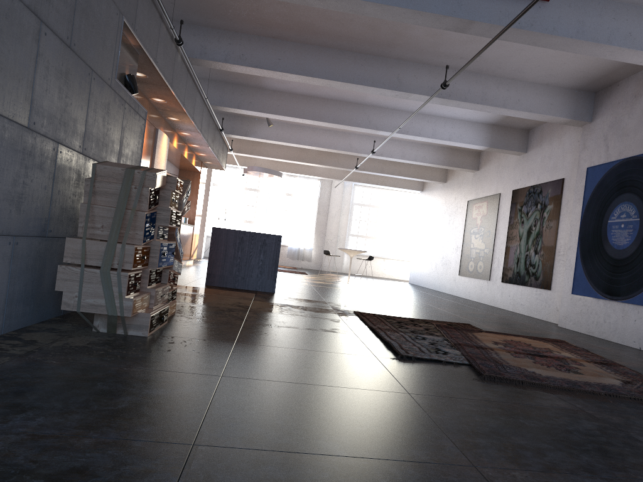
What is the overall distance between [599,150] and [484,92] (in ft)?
6.78

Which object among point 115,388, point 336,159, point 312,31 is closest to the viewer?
point 115,388

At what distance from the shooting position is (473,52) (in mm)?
8200

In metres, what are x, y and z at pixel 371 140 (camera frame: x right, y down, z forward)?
(0.69, -2.99, 14.70)

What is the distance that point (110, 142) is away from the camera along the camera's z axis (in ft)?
17.3

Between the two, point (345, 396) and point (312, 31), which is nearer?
point (345, 396)

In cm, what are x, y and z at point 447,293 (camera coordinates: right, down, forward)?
(302, 119, 1642)

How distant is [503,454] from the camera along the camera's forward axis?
2409 millimetres

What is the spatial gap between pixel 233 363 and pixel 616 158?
23.7ft

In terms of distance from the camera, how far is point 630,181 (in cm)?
803

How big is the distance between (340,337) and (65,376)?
2791mm

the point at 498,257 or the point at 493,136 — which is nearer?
the point at 493,136

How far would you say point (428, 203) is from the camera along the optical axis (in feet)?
64.8

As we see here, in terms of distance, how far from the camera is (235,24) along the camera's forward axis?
824 centimetres

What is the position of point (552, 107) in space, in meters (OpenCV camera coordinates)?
(3.42, -2.42, 9.20)

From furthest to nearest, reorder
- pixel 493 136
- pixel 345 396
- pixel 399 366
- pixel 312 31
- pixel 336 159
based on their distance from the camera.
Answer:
1. pixel 336 159
2. pixel 493 136
3. pixel 312 31
4. pixel 399 366
5. pixel 345 396

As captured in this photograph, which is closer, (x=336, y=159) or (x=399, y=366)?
(x=399, y=366)

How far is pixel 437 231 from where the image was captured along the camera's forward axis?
18238 millimetres

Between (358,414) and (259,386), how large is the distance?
621 millimetres

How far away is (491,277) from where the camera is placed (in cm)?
1329

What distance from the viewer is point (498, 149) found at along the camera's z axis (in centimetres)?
1212

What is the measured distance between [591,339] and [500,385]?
15.4ft

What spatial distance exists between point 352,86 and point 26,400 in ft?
24.6
